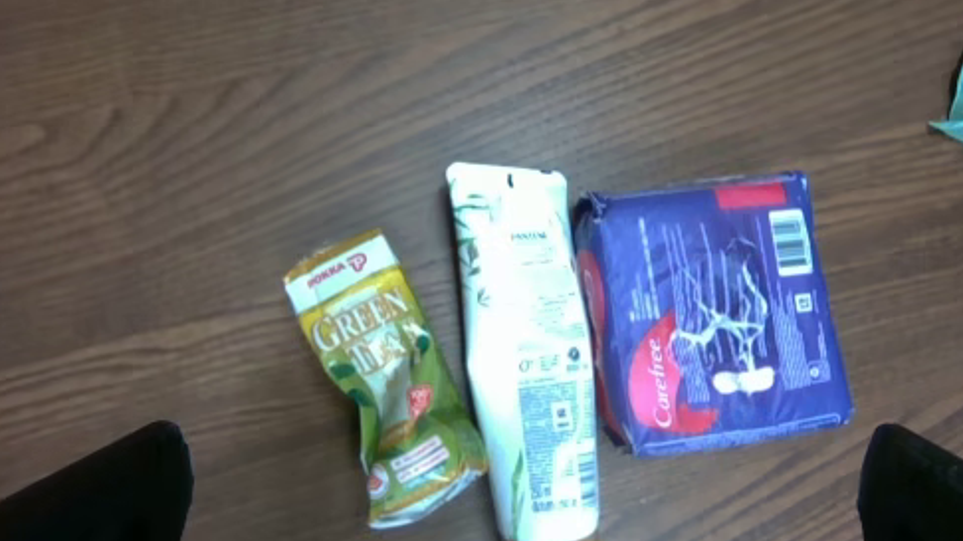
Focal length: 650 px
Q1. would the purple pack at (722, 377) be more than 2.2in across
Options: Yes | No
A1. Yes

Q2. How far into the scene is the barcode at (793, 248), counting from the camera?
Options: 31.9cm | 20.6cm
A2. 31.9cm

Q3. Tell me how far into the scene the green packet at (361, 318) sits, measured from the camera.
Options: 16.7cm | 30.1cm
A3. 30.1cm

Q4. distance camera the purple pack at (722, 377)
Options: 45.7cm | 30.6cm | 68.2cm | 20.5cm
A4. 30.6cm

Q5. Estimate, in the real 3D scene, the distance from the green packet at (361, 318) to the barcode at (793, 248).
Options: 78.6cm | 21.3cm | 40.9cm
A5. 21.3cm

